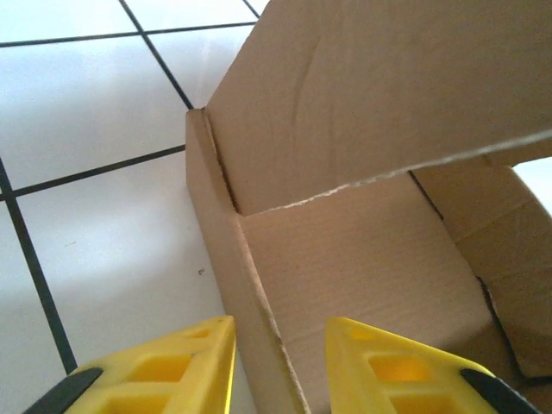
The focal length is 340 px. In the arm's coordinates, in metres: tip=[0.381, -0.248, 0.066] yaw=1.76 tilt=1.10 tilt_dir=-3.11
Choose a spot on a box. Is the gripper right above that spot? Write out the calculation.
Box: at (393, 163)
Where the gripper would land: (273, 337)
Offset right in the picture ≈ 0.005 m
Offset up in the picture ≈ 0.017 m
Picture right, in the arm's axes = (cos(yaw), sin(yaw)) = (cos(1.76), sin(1.76)) = (-0.188, 0.982)
Picture up, in the arm's axes = (-sin(yaw), cos(yaw)) = (-0.982, -0.188)
Move = offset right * picture right + offset up * picture up = 0.005 * (-0.188, 0.982) + 0.017 * (-0.982, -0.188) = (-0.018, 0.002) m
Goal = tip + move = (0.381, -0.248) + (-0.018, 0.002) = (0.363, -0.246) m
Length of the move = sqrt((-0.018)^2 + 0.002^2) = 0.018 m
Lined up (within 0.02 m)? 0.018 < 0.02, so yes
